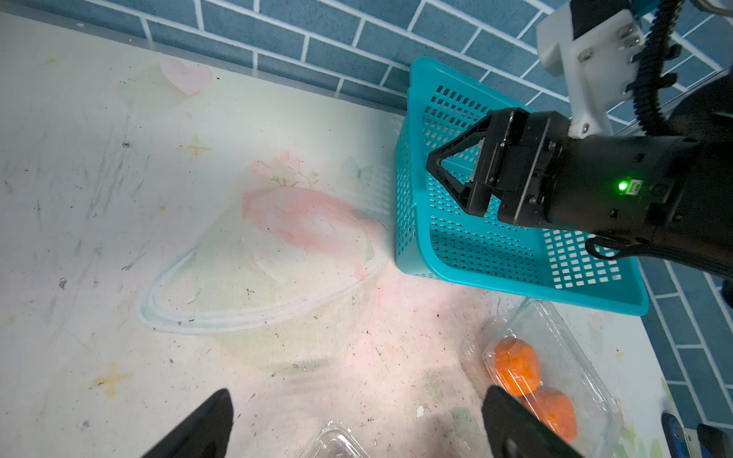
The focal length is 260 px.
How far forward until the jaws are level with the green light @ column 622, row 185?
0.068 m

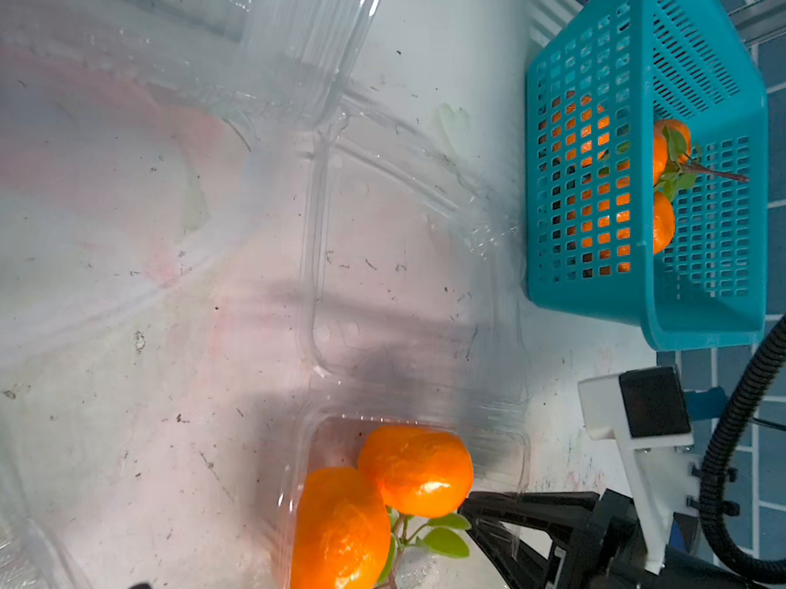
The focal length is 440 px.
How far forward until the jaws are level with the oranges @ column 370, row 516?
0.081 m

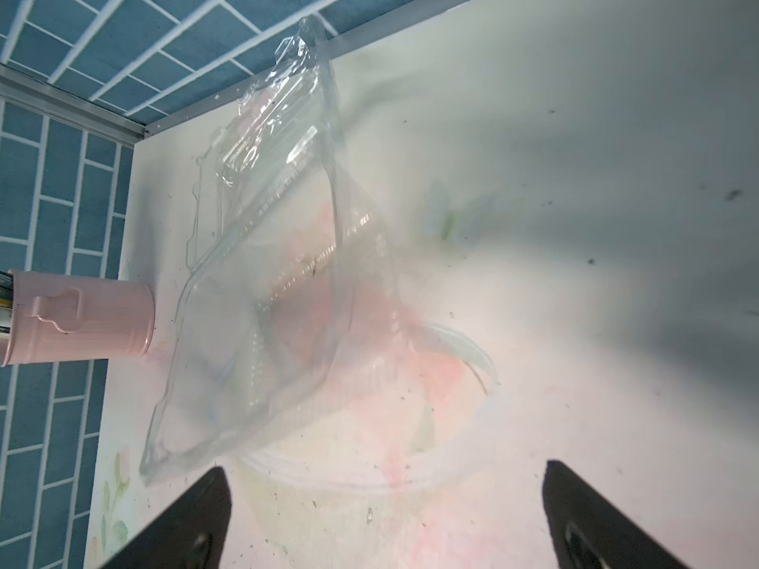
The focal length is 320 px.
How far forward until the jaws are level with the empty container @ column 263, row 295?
0.180 m

